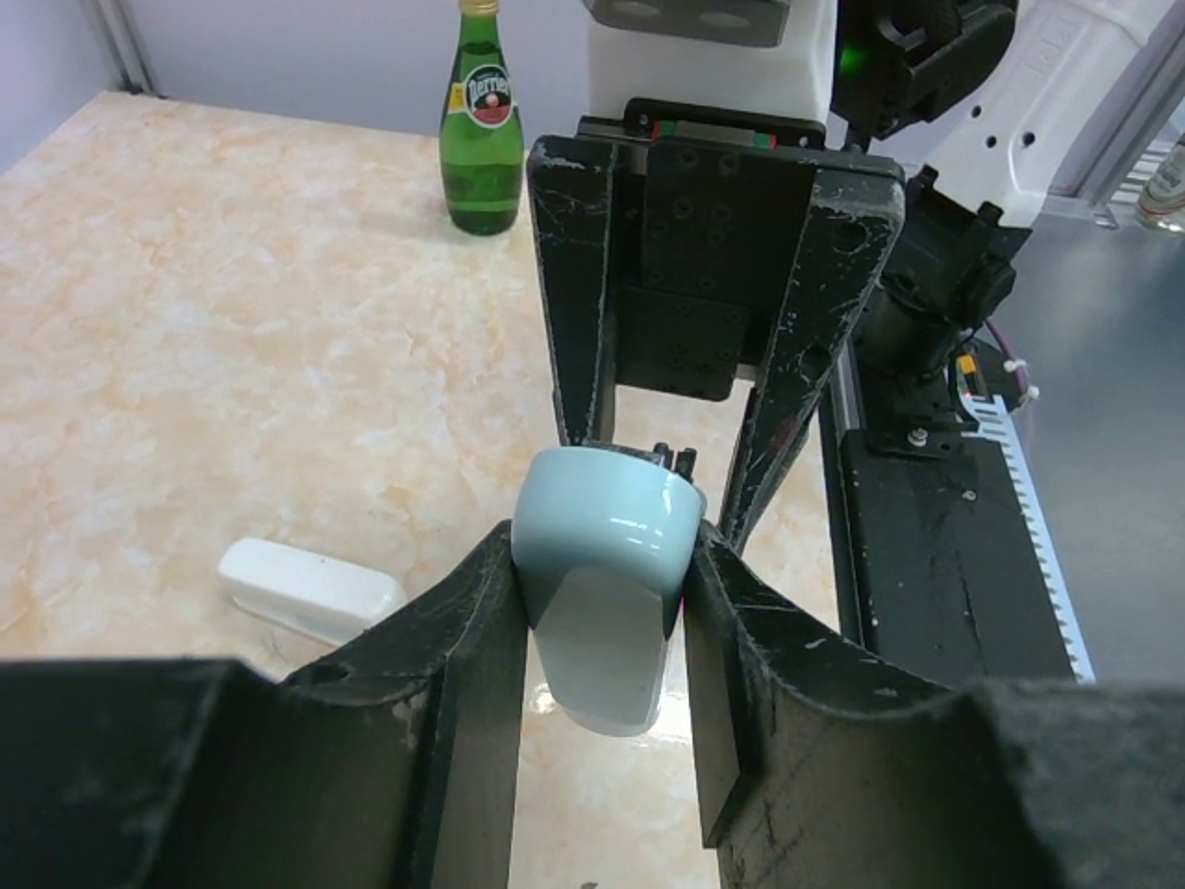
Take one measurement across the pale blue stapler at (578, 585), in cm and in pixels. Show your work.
Real span ~ 2.6 cm
Edges: (520, 572), (677, 608)
Span in the image = sqrt((677 - 520)**2 + (608 - 572)**2) = 161 px
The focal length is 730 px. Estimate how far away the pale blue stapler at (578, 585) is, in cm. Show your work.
Distance = focal length * real span / span in the image = 730 * 2.6 / 161 = 11.8 cm
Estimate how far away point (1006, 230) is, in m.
0.436
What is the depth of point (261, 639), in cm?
38.7
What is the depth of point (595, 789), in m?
0.357
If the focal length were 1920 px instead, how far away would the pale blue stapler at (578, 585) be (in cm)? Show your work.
Distance = focal length * real span / span in the image = 1920 * 2.6 / 161 = 31.0 cm
